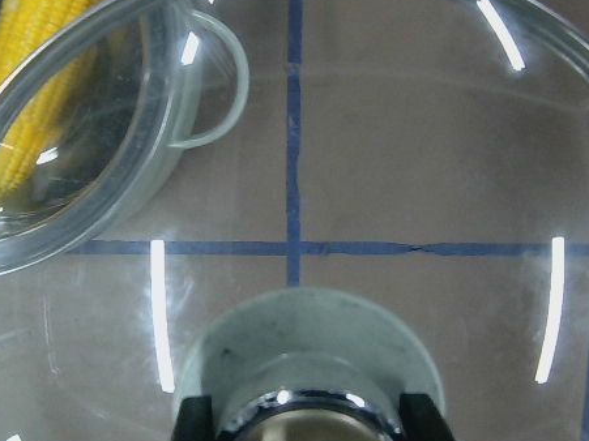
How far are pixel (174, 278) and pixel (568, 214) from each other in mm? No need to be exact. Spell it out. two hundred ninety-nine millimetres
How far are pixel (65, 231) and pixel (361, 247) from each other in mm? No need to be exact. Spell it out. two hundred twenty-five millimetres
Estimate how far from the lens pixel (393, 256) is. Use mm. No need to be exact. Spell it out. four hundred sixty millimetres
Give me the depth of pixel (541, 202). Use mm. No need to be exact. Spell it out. four hundred sixty-four millimetres
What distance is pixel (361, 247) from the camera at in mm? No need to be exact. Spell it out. four hundred fifty-seven millimetres
